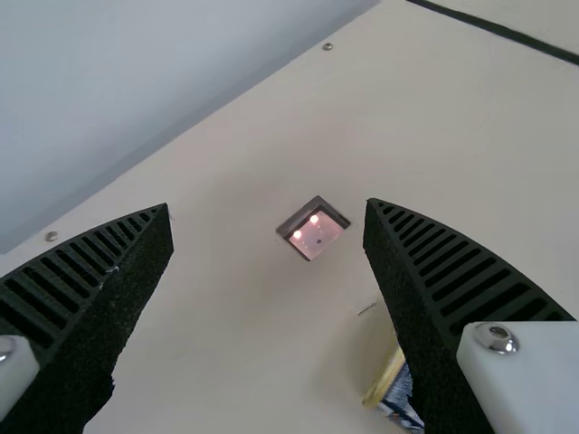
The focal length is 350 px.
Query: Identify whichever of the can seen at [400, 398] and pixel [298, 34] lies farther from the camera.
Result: Pixel [298, 34].
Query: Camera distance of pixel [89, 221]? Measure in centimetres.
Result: 40.6 centimetres.
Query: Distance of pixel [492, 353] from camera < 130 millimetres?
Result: Yes.
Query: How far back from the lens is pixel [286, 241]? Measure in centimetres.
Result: 36.5 centimetres.
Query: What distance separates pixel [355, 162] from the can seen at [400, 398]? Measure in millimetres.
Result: 256 millimetres.
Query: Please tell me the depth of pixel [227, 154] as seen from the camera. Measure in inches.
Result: 17.2 inches.
